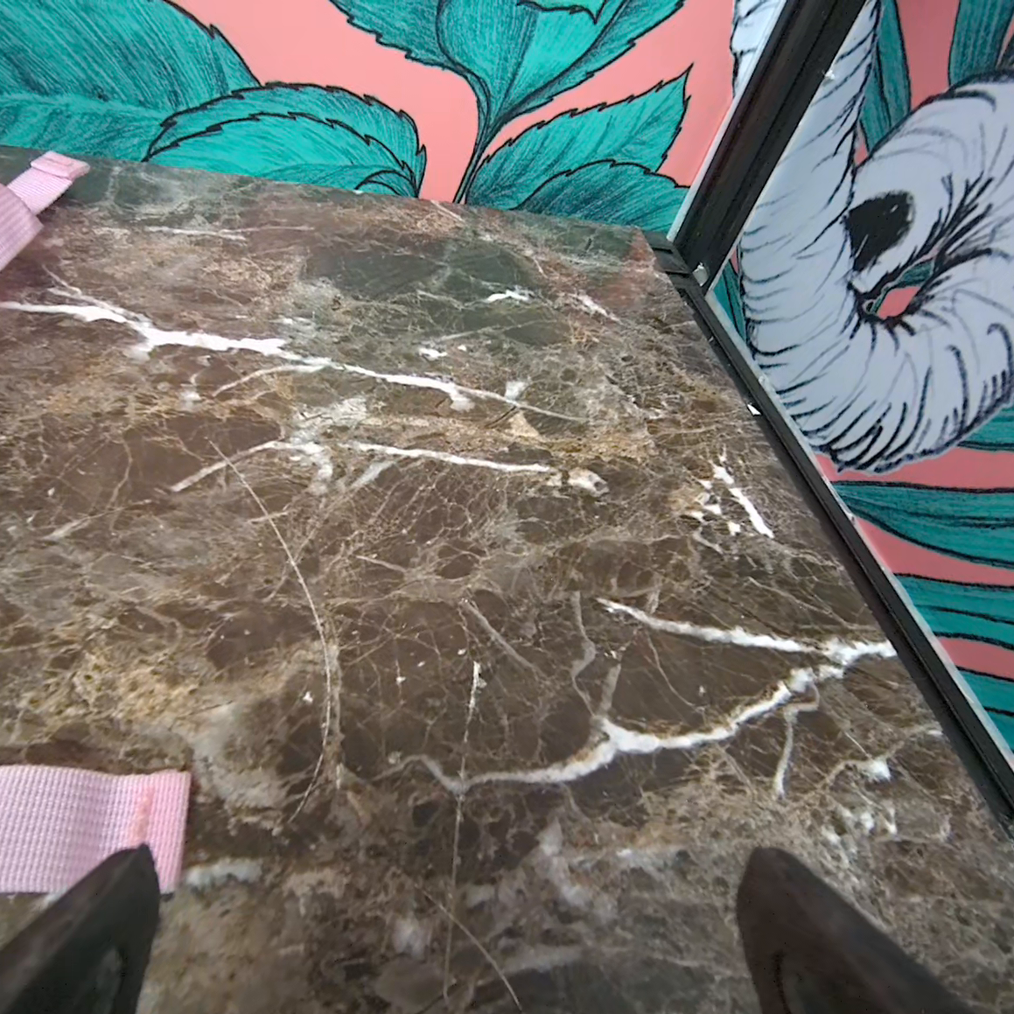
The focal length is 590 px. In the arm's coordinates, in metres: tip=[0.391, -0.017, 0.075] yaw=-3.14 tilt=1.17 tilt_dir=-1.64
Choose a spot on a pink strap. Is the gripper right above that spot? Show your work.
Pink strap: pixel (10, 828)
Spot straight below the gripper: (396, 945)
Offset right in the image ≈ -0.094 m
Offset up in the image ≈ 0.020 m
Image right, in the arm's axes = (cos(yaw), sin(yaw)) = (cos(-3.14), sin(-3.14)) = (-1.000, -0.002)
Image up, in the arm's axes = (-sin(yaw), cos(yaw)) = (0.002, -1.000)
Move = offset right × image right + offset up × image up = -0.094 × (-1.000, -0.002) + 0.020 × (0.002, -1.000) = (0.094, -0.020) m
Goal = tip + move = (0.391, -0.017) + (0.094, -0.020) = (0.485, -0.037) m
Distance to move = √(0.094² + (-0.020)²) = 0.096 m
Lined up (within 0.02 m)? 0.096 ≥ 0.02, so no
